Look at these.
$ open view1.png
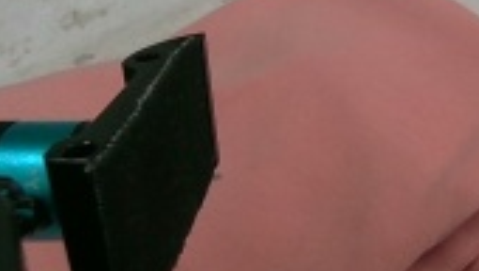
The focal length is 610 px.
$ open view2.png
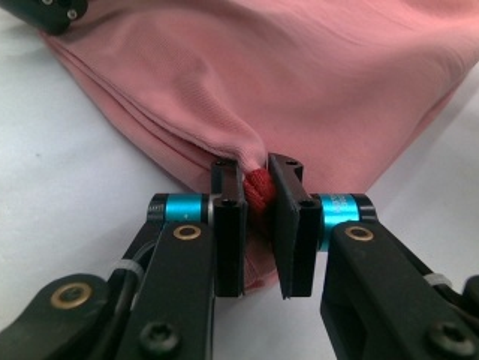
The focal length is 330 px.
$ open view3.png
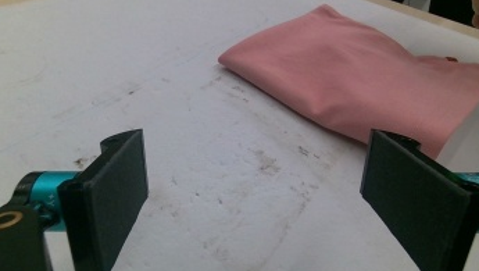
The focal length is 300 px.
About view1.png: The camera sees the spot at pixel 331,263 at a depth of 6 inches.
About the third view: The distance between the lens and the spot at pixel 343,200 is 7 inches.
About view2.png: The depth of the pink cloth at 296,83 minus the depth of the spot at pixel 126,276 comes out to 4 inches.
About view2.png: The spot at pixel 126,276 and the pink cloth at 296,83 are 5 inches apart.
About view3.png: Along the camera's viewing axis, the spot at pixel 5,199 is 6 inches out.
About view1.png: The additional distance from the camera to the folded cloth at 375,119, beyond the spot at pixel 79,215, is 4 inches.
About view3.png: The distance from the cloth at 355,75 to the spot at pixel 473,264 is 6 inches.
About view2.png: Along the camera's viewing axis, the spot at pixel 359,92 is 7 inches out.
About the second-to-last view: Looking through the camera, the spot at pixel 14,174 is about 4 inches away.
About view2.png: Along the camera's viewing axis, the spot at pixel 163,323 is 2 inches out.
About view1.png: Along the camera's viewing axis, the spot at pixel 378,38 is 8 inches out.
